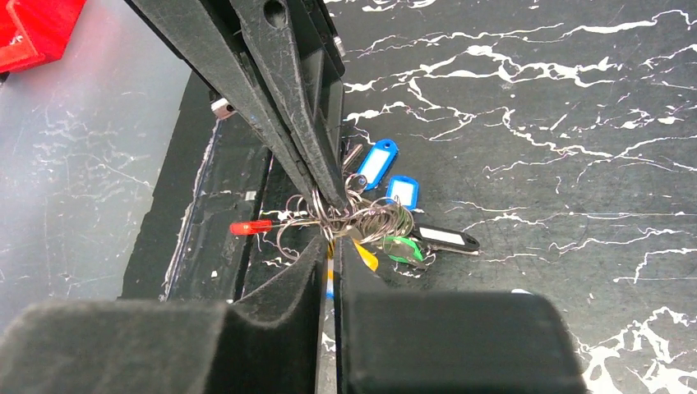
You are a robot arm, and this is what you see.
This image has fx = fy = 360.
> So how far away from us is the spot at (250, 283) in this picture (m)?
0.285 meters from the camera.
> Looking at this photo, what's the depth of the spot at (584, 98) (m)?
Maybe 0.266 meters.
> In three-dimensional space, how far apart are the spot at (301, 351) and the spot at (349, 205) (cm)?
Estimated: 9.9 centimeters.
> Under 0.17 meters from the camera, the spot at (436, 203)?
No.
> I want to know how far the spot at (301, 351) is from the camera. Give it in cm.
Roughly 6.1 centimeters from the viewpoint.
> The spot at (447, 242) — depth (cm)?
Looks like 23.5 centimeters.
